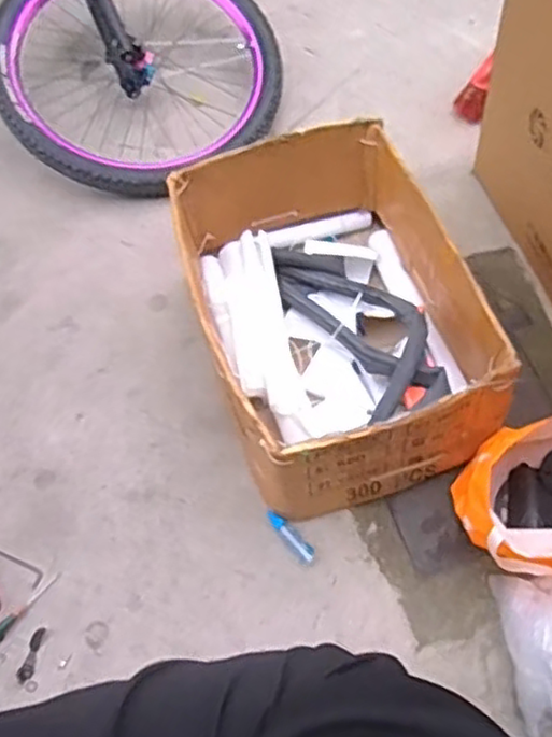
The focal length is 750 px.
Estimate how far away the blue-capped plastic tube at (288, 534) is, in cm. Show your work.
Edge pixels: (268, 511), (313, 562)
True size ~ 12.8 cm
Size in the image = sqrt((313 - 268)**2 + (562 - 511)**2) = 68 px
Depth = focal length * true size / size in the image = 750 * 12.8 / 68 = 141.2 cm
